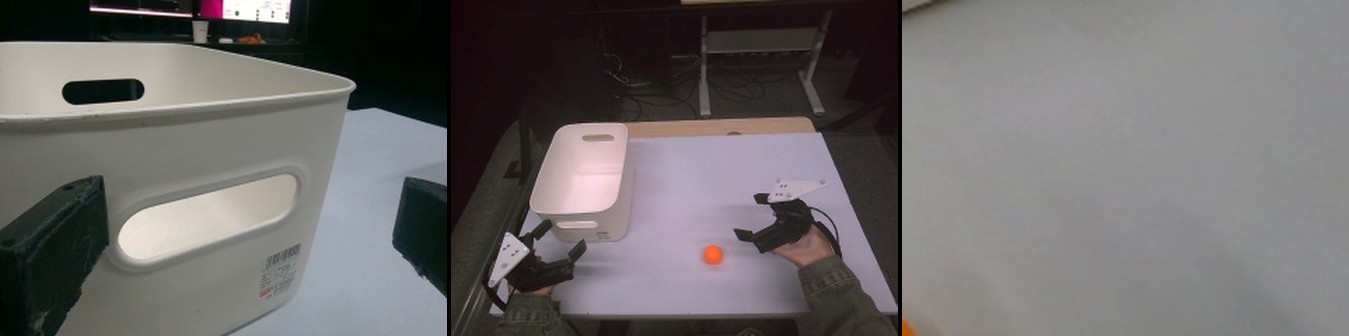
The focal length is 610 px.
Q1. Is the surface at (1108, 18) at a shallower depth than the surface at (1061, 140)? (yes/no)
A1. No

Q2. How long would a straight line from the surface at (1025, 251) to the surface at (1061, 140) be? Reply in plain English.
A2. I get 0.064m.

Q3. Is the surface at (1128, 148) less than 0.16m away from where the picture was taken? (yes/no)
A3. No

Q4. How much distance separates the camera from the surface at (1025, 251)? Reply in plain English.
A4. Somewhere near 0.232m.

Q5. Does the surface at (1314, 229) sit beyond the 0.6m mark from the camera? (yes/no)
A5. No

